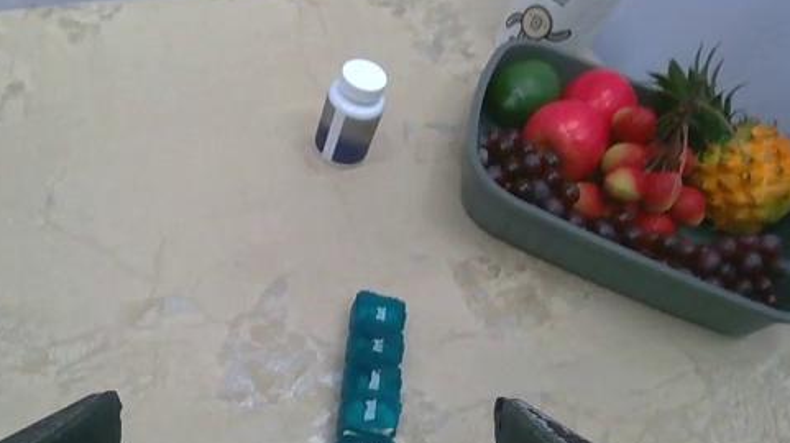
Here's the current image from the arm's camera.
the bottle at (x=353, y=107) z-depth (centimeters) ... 53.4
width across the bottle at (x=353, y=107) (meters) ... 0.047
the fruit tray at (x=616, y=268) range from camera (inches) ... 21.7
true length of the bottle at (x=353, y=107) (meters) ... 0.092
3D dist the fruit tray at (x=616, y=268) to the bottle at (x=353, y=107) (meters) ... 0.264
